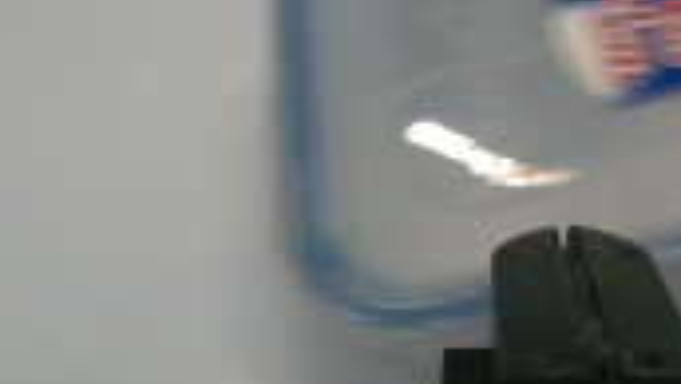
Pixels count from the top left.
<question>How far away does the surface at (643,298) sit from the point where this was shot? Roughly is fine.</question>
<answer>9 centimeters.</answer>
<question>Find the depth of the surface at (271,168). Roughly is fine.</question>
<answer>20 centimeters.</answer>
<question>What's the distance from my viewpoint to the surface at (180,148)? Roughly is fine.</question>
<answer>22 centimeters.</answer>
